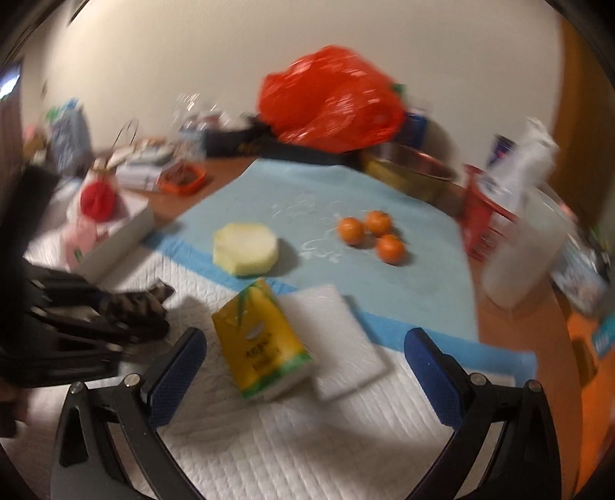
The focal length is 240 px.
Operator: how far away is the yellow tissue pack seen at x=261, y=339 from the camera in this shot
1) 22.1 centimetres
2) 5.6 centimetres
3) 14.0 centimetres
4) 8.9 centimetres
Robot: 3
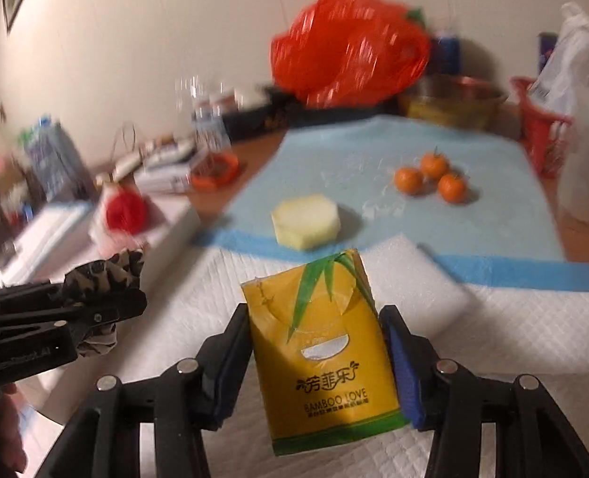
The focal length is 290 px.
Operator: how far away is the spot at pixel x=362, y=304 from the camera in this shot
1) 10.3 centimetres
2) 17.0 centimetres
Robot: 1
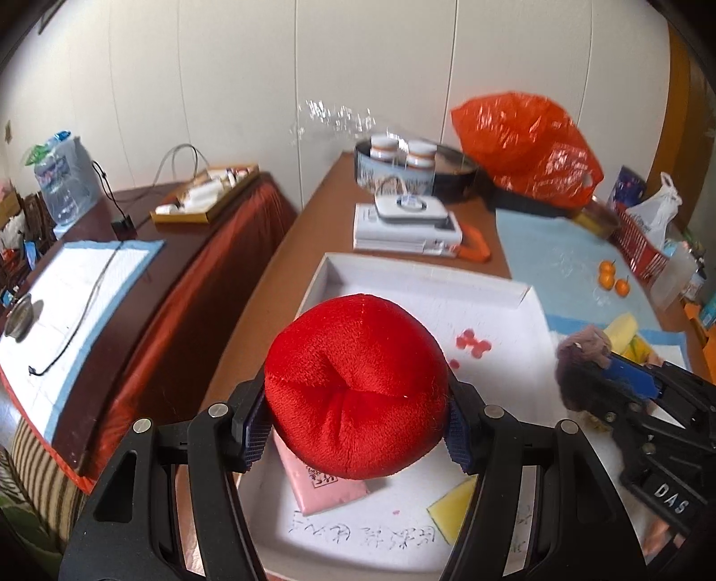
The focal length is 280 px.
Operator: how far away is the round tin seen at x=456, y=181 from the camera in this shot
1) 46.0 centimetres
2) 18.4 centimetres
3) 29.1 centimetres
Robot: 1
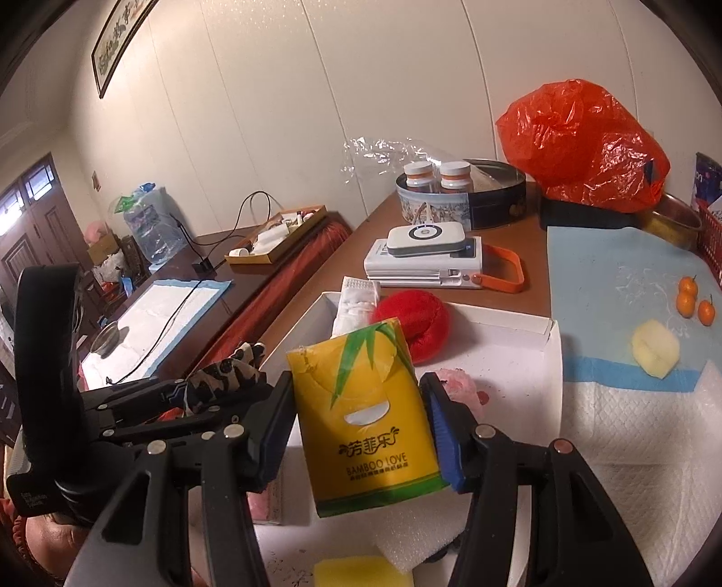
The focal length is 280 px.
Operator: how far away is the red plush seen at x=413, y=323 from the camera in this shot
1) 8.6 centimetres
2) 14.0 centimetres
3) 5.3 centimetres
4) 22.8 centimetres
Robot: 4
